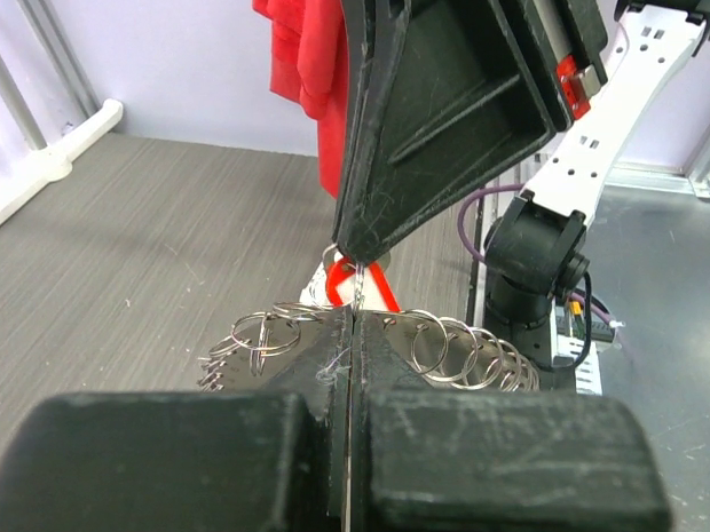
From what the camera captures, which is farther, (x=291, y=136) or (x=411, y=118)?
(x=291, y=136)

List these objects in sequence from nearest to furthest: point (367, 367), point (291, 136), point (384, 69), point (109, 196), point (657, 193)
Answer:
1. point (367, 367)
2. point (384, 69)
3. point (657, 193)
4. point (109, 196)
5. point (291, 136)

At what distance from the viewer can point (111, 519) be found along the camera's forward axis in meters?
0.030

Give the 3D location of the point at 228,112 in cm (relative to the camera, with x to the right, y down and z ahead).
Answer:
(-21.9, -26.6, 77.7)

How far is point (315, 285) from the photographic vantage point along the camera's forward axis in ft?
1.679

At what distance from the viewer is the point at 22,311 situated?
20.97 inches

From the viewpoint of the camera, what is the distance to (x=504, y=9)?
0.431 ft

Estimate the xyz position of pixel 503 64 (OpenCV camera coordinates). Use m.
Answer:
(0.046, -0.063, 0.138)

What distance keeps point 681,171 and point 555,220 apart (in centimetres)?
40.8

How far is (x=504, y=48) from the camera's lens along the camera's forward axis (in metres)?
0.135

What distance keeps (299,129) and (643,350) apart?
594mm

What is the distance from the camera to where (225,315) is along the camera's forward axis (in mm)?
517

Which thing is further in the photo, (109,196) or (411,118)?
(109,196)

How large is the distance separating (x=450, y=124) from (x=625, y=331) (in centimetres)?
44.5

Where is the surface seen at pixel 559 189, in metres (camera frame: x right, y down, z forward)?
(0.178, -0.067, 0.389)

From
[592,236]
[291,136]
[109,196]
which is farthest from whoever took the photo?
[291,136]

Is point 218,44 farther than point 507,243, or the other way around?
point 218,44

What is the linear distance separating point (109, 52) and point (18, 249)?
0.368m

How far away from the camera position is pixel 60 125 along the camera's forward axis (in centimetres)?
78.7

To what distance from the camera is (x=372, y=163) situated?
141mm

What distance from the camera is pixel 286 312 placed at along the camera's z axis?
0.509 feet

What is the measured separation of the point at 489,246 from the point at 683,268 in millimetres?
303

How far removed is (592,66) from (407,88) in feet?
0.191
